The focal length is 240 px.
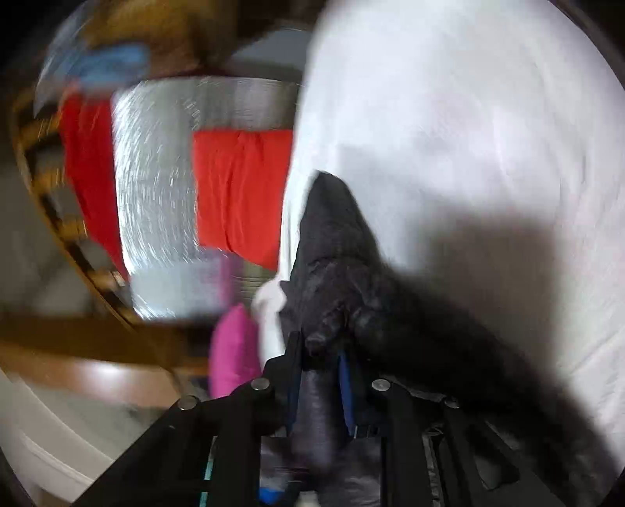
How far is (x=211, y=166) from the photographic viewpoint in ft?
1.981

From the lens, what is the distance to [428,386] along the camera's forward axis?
0.315ft

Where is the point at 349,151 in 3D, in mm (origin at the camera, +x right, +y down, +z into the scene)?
(33, -125, 219)

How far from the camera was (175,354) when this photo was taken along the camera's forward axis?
0.879 meters

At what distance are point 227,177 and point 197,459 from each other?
0.668 meters

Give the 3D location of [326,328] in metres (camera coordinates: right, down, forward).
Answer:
(0.005, 0.028, 0.120)

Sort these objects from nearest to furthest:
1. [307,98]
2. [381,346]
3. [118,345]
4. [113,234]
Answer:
[381,346], [307,98], [113,234], [118,345]

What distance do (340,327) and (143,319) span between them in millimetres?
1083

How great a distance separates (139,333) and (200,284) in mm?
472

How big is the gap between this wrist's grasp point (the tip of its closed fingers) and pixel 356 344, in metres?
0.023

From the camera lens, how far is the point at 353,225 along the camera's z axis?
0.629ft

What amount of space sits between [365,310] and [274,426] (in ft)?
0.241

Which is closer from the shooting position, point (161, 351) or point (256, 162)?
point (256, 162)

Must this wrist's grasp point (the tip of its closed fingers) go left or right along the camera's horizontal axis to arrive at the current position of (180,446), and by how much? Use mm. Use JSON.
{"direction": "left", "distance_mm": 41}

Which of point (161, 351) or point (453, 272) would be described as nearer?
point (453, 272)

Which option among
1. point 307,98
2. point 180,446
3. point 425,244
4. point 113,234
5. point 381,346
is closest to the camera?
point 180,446

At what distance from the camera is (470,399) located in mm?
80

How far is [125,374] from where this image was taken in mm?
745

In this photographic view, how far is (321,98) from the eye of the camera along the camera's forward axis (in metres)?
0.280

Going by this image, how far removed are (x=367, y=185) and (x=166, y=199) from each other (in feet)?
2.481

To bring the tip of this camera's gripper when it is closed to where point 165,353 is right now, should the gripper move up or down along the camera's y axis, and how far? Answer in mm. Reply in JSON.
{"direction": "down", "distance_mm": 311}

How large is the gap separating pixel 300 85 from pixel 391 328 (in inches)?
32.01

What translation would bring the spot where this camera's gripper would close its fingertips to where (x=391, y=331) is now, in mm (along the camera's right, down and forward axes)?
(36, -9, -19)

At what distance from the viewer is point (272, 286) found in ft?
2.066

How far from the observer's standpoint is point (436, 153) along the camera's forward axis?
12.0cm

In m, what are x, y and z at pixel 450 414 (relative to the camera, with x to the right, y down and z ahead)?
(0.047, 0.048, 0.063)
